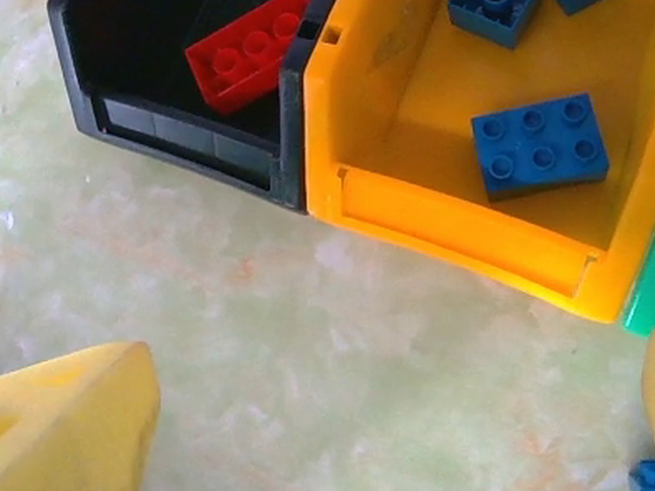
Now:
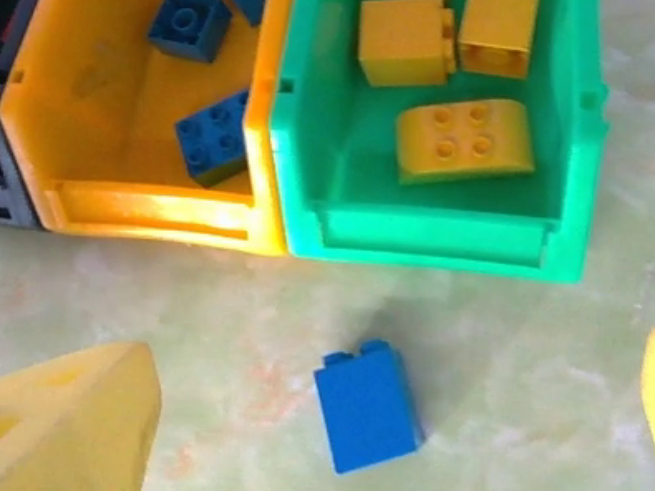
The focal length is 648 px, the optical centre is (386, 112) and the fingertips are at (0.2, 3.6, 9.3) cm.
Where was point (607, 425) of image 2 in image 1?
out of view
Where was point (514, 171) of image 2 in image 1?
out of view
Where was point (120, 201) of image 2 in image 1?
[411, 206]
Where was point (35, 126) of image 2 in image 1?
[337, 98]
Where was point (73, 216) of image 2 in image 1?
[347, 209]
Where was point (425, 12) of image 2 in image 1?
out of view
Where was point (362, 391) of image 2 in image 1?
out of view
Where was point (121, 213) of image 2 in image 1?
[408, 219]
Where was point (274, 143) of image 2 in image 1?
out of view
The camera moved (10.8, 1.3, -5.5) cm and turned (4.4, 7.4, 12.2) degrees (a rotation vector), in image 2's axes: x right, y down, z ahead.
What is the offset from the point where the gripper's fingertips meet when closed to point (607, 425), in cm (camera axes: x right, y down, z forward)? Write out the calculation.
Same point in image 1: out of view, so can't triangulate
Depth ≈ 25.7 cm
Right of the camera ≈ 8.9 cm
Down from the camera ≈ 12.6 cm
From the fingertips = (right, down, depth) - fingertips = (8.9, 12.6, 25.7) - (0.2, 3.6, 9.3) = (8.7, 9.0, 16.4) cm
Between the fingers? no
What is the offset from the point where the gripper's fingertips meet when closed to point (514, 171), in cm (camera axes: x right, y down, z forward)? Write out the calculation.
Same point in image 1: out of view, so can't triangulate
Depth ≈ 28.9 cm
Right of the camera = (x - centre x) × depth / focal length = (514 - 386) × 28.9 / 648 = 5.7 cm
Down from the camera = (y - centre y) × depth / focal length = (171 - 112) × 28.9 / 648 = 2.6 cm
From the fingertips = (right, down, depth) - fingertips = (5.7, 2.6, 28.9) - (0.2, 3.6, 9.3) = (5.5, -1.0, 19.6) cm
Between the fingers? no
